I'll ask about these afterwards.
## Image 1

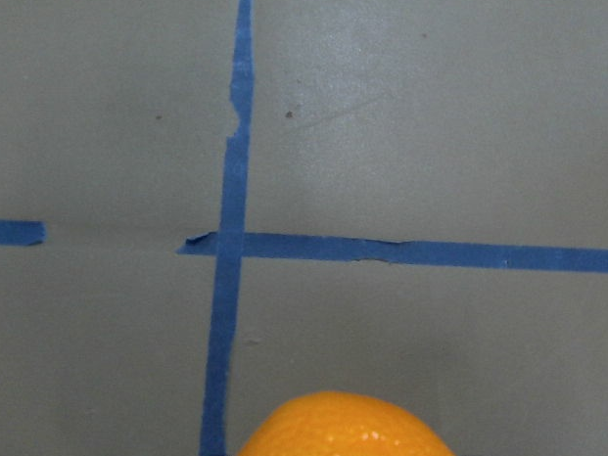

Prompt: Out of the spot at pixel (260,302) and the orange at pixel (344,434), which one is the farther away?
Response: the spot at pixel (260,302)

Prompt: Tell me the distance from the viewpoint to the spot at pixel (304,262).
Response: about 0.182 meters

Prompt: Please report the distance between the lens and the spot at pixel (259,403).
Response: about 0.170 meters

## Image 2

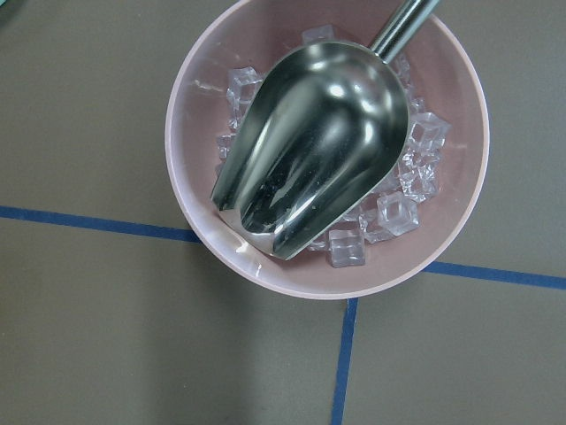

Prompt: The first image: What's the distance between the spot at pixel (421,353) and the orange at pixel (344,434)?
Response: about 0.054 meters

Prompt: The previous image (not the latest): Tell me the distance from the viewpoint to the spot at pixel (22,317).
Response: about 0.172 meters

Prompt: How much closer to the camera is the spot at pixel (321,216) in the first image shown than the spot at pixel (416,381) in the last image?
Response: 0.164 meters

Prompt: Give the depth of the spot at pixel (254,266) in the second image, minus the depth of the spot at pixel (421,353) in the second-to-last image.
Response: 0.093 meters

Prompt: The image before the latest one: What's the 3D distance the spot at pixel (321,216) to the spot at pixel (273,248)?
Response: about 0.024 meters

